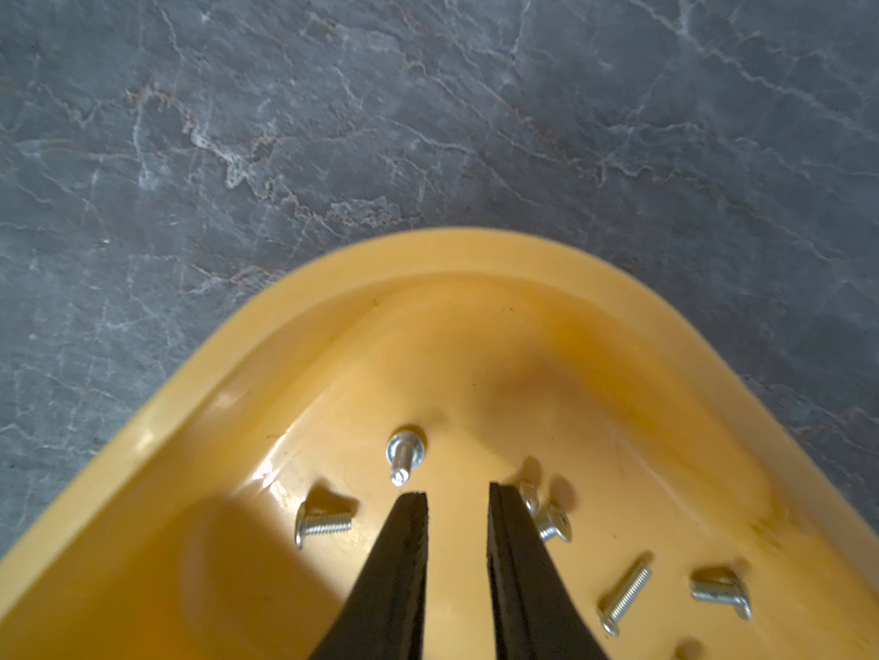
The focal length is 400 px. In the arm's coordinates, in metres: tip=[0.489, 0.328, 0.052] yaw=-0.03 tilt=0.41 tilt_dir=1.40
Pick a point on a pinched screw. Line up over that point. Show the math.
Pinched screw: pixel (405, 447)
Where the gripper would land: (455, 466)
Error right in the picture ≈ -0.015 m
Error up in the picture ≈ 0.007 m
Picture right, in the arm's axes = (cos(yaw), sin(yaw)) = (cos(-0.03), sin(-0.03)) = (1.000, -0.030)
Picture up, in the arm's axes = (-sin(yaw), cos(yaw)) = (0.030, 1.000)
Move = error right * picture right + error up * picture up = -0.015 * (1.000, -0.030) + 0.007 * (0.030, 1.000) = (-0.015, 0.007) m
Goal = tip + move = (0.489, 0.328) + (-0.015, 0.007) = (0.474, 0.335) m
Length of the move = sqrt((-0.015)^2 + 0.007^2) = 0.017 m
Lined up already (within 0.02 m)? 0.017 < 0.02, so yes
